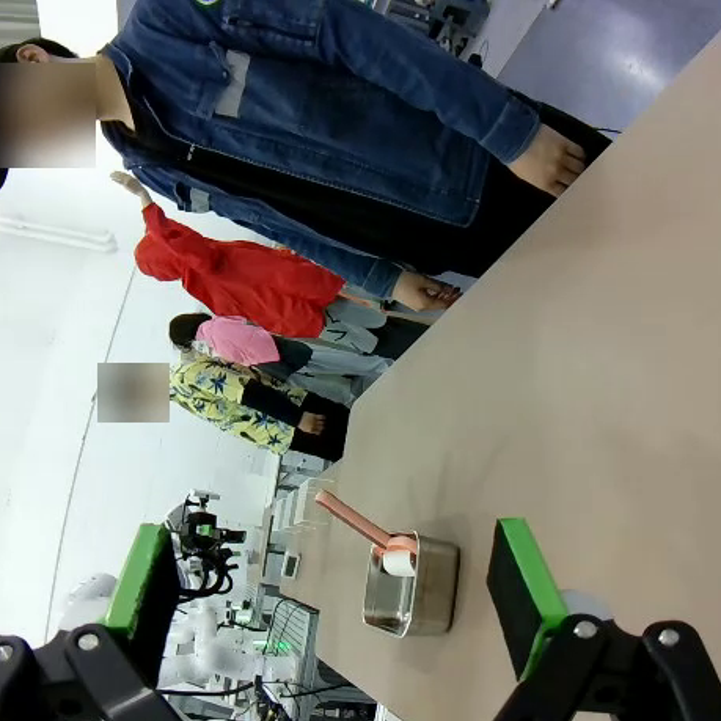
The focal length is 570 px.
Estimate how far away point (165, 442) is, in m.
4.506
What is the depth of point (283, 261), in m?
2.478
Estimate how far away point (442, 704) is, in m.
0.569
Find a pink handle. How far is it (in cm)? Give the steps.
Position in the image: (369, 531)
Endpoints: (317, 494), (387, 542)
Apparent size = sqrt((387 - 317)^2 + (542 - 494)^2) = 85 px
Physical size: about 11.0 cm
Distance from the camera = focal length * physical size / apparent size = 570 * 11.0 / 85 = 73.8 cm
